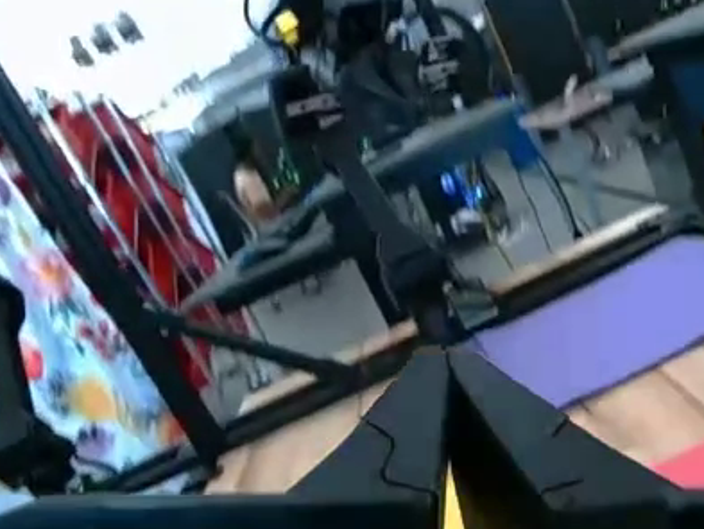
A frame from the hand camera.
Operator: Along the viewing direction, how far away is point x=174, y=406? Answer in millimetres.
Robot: Approximately 799 millimeters.
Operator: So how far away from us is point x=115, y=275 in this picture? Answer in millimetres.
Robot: Approximately 758 millimeters.
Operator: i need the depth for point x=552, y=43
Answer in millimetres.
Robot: Approximately 3276 millimeters.
